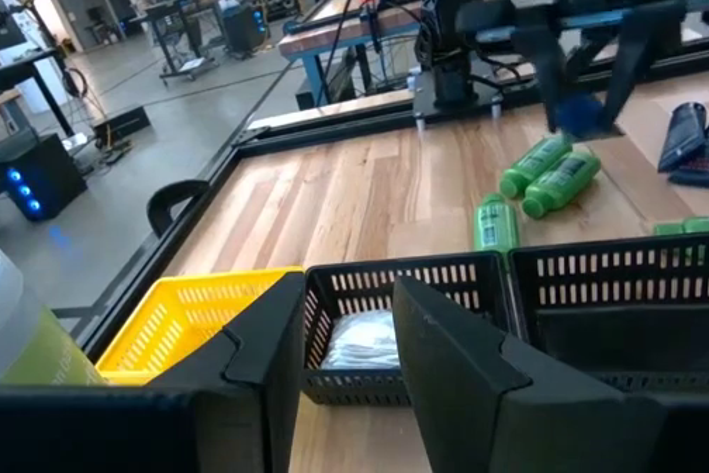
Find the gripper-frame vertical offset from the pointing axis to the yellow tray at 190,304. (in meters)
0.162 m down
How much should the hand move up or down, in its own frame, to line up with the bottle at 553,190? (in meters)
0.062 m down
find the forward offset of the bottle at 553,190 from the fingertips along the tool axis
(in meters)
approximately 0.320 m
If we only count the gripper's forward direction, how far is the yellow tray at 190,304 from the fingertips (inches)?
approximately 11.0 in
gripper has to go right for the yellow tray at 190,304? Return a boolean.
false
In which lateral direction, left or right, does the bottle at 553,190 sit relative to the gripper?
right
